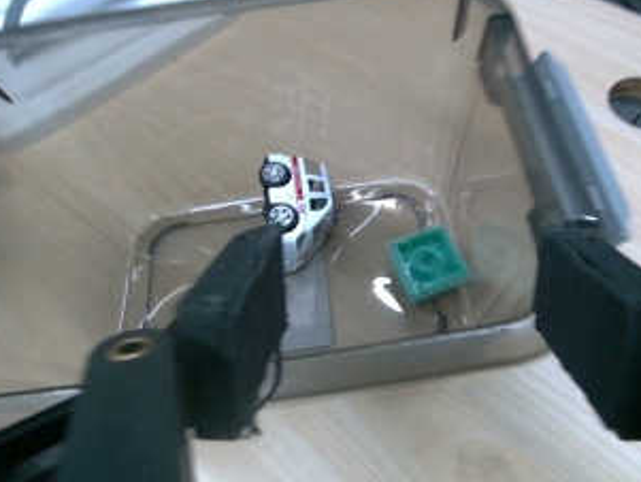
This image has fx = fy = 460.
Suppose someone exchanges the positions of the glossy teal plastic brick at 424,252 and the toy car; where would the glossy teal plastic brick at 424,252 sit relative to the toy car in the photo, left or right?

left

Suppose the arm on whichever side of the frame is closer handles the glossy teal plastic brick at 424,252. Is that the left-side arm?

no

